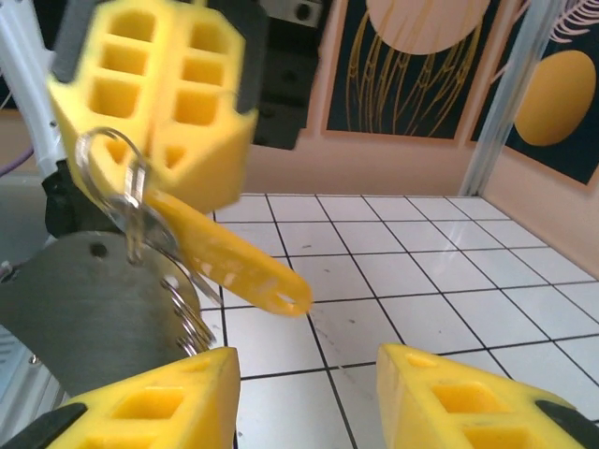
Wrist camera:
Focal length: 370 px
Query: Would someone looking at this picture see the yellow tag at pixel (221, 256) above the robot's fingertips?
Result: yes
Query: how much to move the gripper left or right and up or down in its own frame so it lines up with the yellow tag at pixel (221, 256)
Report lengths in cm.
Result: left by 2.3 centimetres; up by 2.2 centimetres
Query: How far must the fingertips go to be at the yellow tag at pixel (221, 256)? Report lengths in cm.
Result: 3.6 centimetres
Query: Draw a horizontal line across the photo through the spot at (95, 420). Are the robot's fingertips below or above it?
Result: above
